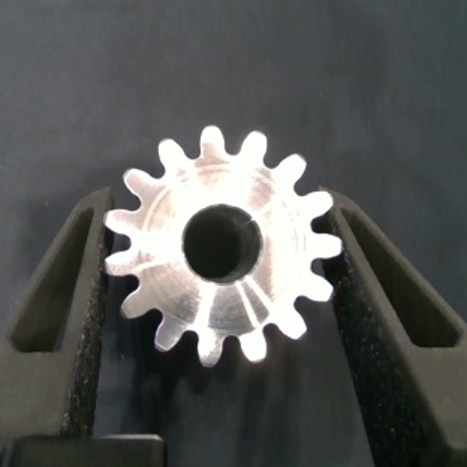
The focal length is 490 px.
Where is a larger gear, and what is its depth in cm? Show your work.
Pixel: (243, 264)
Edges: (113, 255), (329, 235)
Apparent size = √((329 - 113)² + (255 - 235)²) = 217 px
Real size ≈ 4.4 cm
Depth = focal length × real size / apparent size = 490 × 4.4 / 217 = 9.9 cm
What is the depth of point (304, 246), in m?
0.10
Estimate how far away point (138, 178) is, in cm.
9.9
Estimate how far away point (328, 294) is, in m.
0.10
